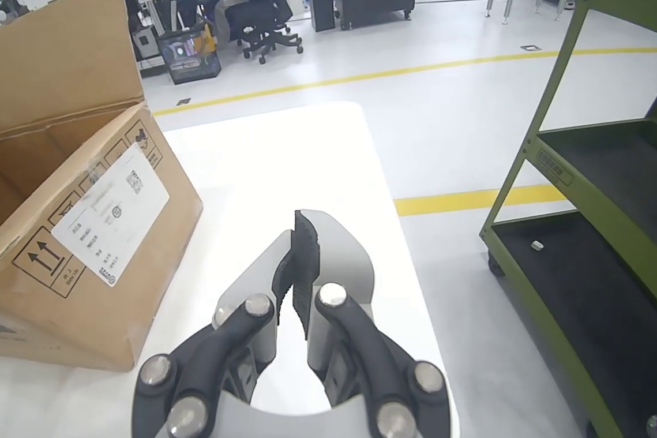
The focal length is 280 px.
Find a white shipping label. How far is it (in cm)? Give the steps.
Location: (109, 196)
Edge pixels: (91, 187), (146, 235)
Span in the image = sqrt((146 - 91)^2 + (235 - 187)^2) = 73 px
True span ≈ 7.0 cm
Depth = focal length * true span / span in the image = 280 * 7.0 / 73 = 26.8 cm
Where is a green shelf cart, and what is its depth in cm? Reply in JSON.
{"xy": [573, 168], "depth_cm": 51.1}
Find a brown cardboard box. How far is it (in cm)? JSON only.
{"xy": [83, 238], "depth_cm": 22.0}
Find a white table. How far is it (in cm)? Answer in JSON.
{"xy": [296, 168], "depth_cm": 43.8}
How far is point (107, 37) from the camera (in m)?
0.276
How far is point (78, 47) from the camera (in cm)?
28.1
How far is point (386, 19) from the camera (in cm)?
294.9
